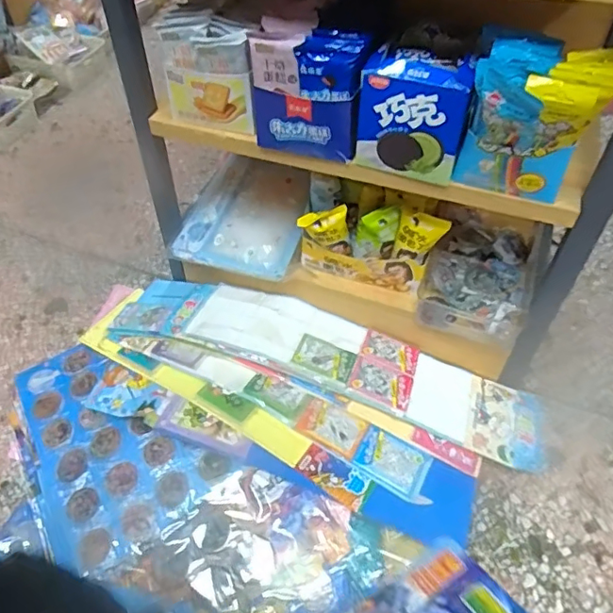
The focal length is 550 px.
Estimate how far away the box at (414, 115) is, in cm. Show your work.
Opposite edges: (422, 49), (401, 175)
True size ≈ 14.8 cm
Size in the image = √((422 - 401)² + (175 - 49)²) = 128 px
Distance = focal length · true size / size in the image = 550 · 14.8 / 128 = 63.6 cm
